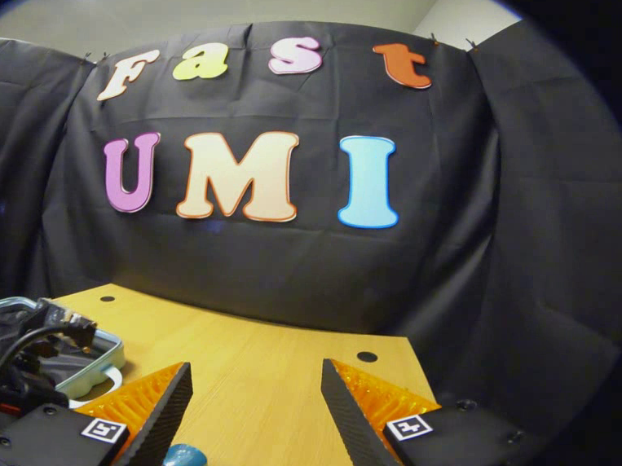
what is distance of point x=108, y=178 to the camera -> Point x=108, y=178 sits about 30.3 in away.
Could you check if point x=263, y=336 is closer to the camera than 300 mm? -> no
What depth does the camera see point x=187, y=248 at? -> Its depth is about 31.4 in.
